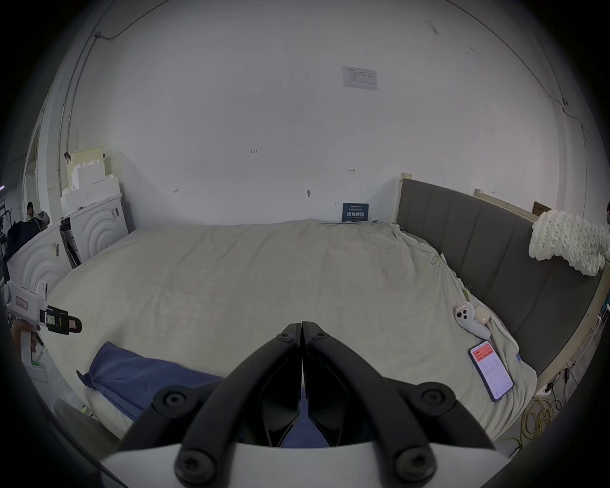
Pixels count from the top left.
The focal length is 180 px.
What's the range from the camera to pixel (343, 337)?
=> Its depth is about 14.9 inches.
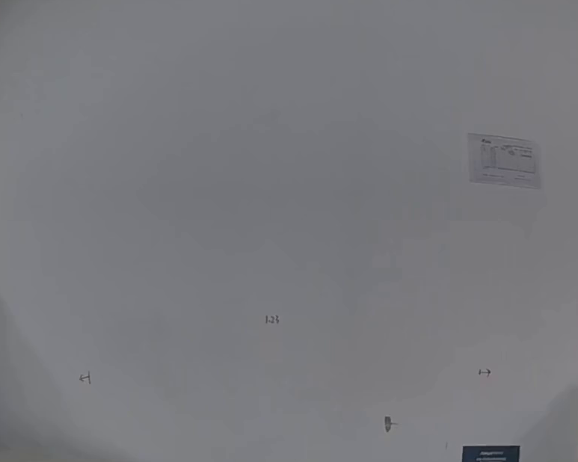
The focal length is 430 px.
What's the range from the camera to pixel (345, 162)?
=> Its depth is about 50.0 inches.
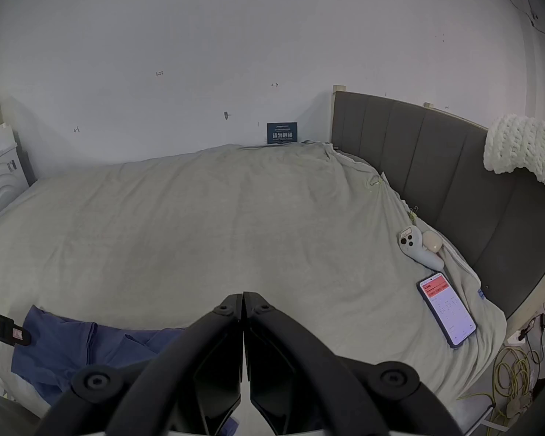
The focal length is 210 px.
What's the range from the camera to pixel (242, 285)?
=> Its depth is about 15.1 inches.
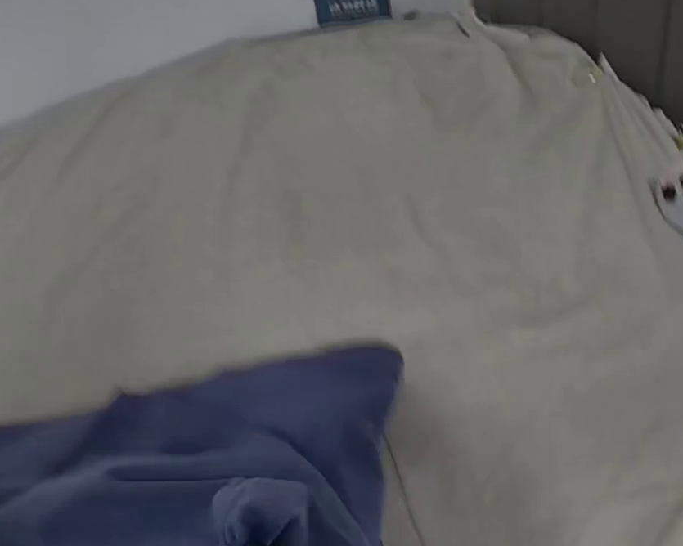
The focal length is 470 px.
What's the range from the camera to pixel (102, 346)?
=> Its depth is about 12.1 inches.
